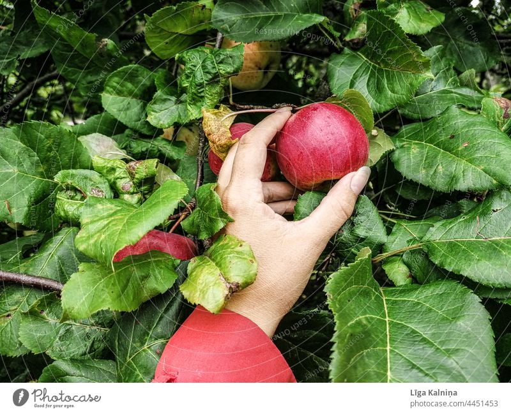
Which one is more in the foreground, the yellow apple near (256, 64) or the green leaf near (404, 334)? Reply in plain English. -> Comparing how far the yellow apple near (256, 64) and the green leaf near (404, 334) are from the camera, the nearer is the green leaf.
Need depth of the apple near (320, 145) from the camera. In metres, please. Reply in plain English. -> The camera is separated from the apple near (320, 145) by 0.464 metres.
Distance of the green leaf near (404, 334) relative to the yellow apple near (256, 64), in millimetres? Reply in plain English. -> The straight-line distance between the yellow apple near (256, 64) and the green leaf near (404, 334) is 258 millimetres.
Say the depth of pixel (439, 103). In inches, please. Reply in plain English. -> The range from the camera to pixel (439, 103) is 21.0 inches.
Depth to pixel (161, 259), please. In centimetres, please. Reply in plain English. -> Pixel (161, 259) has a depth from the camera of 46.8 centimetres.
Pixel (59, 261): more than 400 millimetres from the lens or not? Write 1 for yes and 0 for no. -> 1
